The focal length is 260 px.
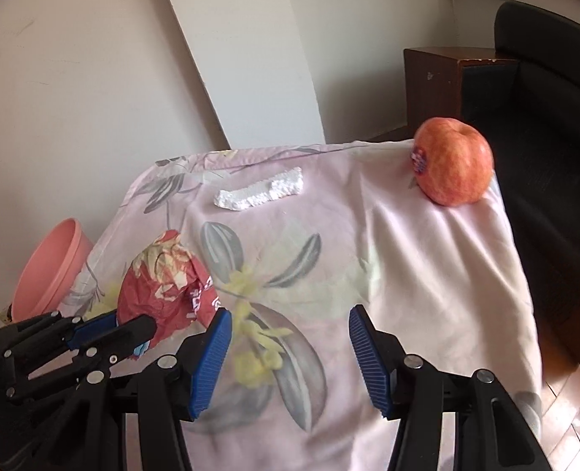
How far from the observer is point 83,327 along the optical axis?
116mm

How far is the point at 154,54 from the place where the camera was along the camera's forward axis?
0.49 m

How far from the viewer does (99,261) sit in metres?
0.28

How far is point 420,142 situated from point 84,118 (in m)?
0.78

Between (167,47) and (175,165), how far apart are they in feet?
1.38

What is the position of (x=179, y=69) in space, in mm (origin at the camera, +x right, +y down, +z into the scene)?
(-294, -447, 545)

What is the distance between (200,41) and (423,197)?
56.6cm

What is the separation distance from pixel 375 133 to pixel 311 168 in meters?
0.98

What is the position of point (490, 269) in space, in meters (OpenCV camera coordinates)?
(0.149, 0.024, 0.149)

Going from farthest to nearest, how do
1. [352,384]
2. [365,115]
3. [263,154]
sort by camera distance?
[365,115]
[263,154]
[352,384]

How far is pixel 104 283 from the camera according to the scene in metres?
0.26

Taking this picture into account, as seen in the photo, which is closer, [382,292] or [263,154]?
[382,292]

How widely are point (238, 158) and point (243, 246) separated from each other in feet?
0.48

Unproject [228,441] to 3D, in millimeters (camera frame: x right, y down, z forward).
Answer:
(-40, 131, 124)

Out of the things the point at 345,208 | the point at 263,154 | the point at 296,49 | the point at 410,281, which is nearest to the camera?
the point at 410,281

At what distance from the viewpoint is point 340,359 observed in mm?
152

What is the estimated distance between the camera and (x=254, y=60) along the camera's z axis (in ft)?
1.72

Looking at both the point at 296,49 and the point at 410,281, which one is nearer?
the point at 410,281

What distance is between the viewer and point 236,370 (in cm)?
16.1

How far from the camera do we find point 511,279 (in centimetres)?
13.8

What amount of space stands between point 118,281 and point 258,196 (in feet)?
0.64

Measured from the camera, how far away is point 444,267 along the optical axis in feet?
0.56

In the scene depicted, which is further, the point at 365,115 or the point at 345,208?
the point at 365,115
